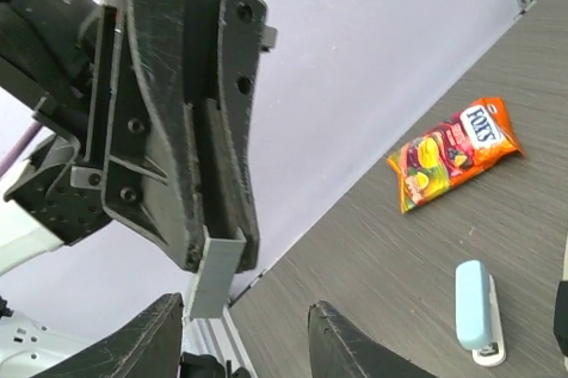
Q1. Out of the stapler at (477, 309) and the orange snack packet at (467, 143), which one is the farther away?
A1. orange snack packet

